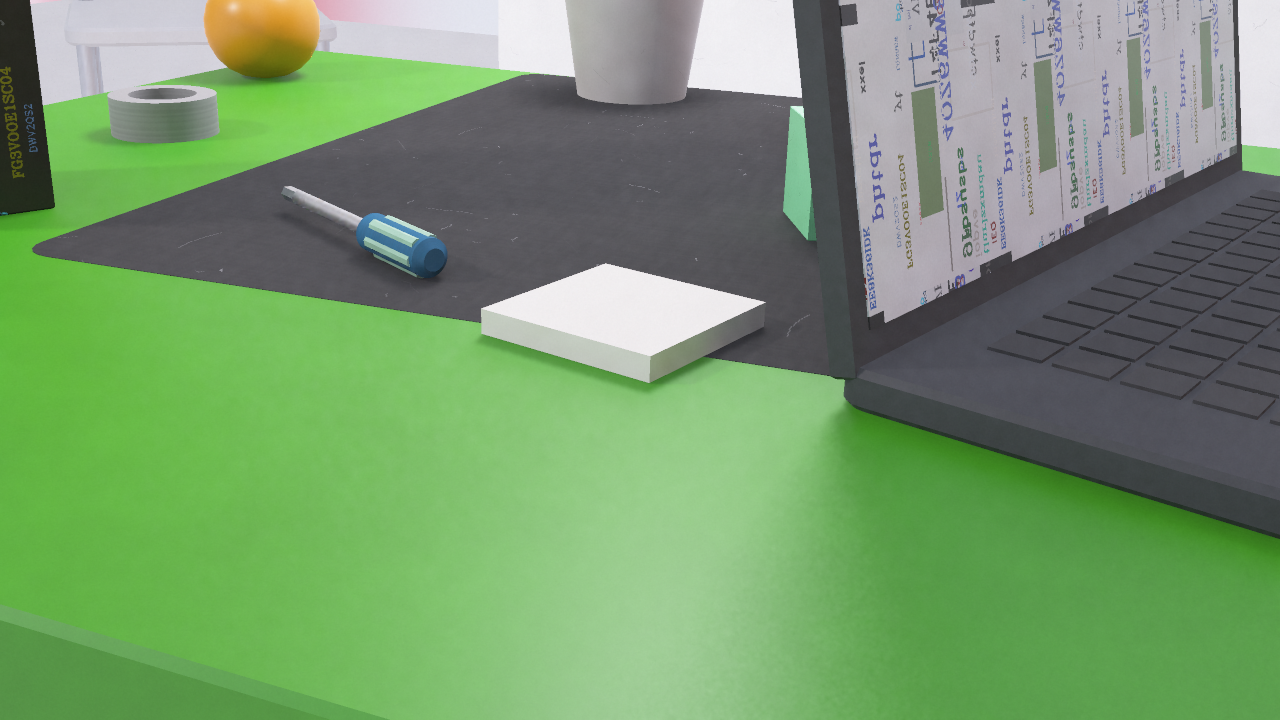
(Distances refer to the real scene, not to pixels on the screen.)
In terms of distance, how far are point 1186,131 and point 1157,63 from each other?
43mm

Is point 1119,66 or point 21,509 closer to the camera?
point 21,509

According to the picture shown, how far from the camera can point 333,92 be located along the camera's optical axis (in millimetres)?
794

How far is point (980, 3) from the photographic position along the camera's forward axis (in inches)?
16.26

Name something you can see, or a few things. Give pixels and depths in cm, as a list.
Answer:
- screwdriver [382,236]: 47.7 cm
- tile [624,321]: 41.0 cm

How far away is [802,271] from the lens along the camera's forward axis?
19.35 inches

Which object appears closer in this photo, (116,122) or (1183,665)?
(1183,665)

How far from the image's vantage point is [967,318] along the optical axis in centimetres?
41.2

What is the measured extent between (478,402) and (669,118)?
1.350 ft

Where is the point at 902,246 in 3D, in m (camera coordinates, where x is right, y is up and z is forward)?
(0.073, 0.032, 0.384)

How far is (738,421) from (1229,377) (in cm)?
13.3

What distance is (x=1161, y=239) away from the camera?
503 mm

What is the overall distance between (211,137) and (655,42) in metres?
0.250

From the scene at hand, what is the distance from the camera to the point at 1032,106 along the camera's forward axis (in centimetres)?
44.5

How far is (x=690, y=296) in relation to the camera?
435 millimetres

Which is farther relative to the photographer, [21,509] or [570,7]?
[570,7]

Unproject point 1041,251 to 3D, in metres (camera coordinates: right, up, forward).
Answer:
(0.133, 0.036, 0.457)

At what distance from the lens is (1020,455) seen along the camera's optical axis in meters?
0.344
